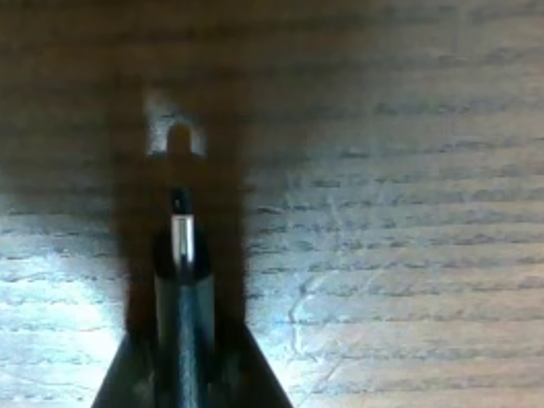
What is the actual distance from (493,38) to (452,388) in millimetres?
60

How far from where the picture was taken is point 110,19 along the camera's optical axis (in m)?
0.060

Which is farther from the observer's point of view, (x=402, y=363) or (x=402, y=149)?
(x=402, y=363)

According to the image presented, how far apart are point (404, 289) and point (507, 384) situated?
0.030 meters

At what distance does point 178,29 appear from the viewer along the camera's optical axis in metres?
0.061

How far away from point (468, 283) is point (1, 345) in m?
0.062

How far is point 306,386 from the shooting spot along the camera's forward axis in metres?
0.103

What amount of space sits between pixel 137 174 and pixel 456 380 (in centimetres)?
6.1

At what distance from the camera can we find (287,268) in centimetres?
8.5

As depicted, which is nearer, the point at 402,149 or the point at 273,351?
the point at 402,149

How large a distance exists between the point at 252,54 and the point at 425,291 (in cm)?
4.3

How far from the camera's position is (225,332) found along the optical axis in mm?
90

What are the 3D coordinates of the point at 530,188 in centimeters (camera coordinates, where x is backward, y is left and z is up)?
(-8.2, -2.9, 0.2)

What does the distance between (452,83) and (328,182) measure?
0.055 ft

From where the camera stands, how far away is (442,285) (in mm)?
91

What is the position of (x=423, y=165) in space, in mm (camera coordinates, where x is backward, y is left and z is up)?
(-77, -16, 4)

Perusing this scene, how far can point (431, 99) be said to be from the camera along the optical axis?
0.234 feet

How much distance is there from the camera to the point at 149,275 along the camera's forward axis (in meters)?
0.083

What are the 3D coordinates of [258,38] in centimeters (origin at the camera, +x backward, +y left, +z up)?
(-6.3, 0.1, 1.6)

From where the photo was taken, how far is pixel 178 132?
69mm

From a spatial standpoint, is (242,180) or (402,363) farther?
(402,363)
